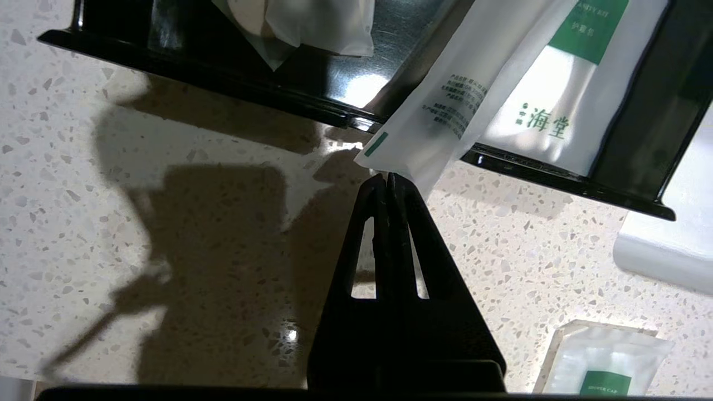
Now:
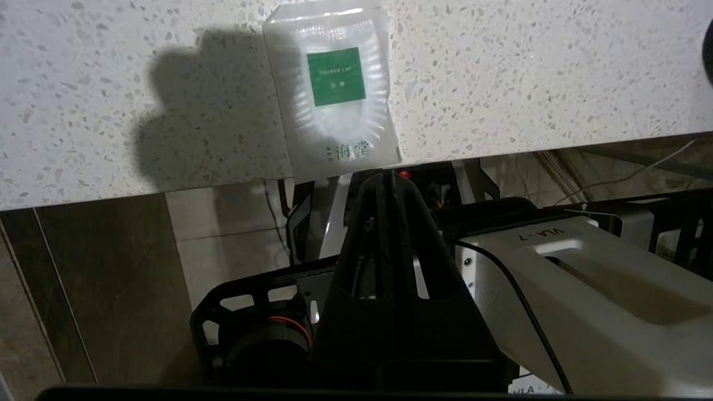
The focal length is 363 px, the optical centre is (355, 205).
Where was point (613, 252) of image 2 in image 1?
out of view
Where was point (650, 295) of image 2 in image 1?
out of view
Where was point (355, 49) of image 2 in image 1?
[626, 375]
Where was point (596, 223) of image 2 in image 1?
out of view
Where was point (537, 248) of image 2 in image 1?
out of view
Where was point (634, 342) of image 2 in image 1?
out of view
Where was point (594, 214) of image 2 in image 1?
out of view
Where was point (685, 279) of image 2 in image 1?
out of view
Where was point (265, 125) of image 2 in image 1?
out of view
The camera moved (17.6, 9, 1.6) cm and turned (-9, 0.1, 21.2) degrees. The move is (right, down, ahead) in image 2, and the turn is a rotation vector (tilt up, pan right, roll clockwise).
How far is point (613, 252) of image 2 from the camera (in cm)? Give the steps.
In image 1: out of view, so can't triangulate
Estimated depth ≈ 39.5 cm
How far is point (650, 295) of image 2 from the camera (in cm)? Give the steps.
In image 1: out of view, so can't triangulate
Estimated depth ≈ 34.2 cm
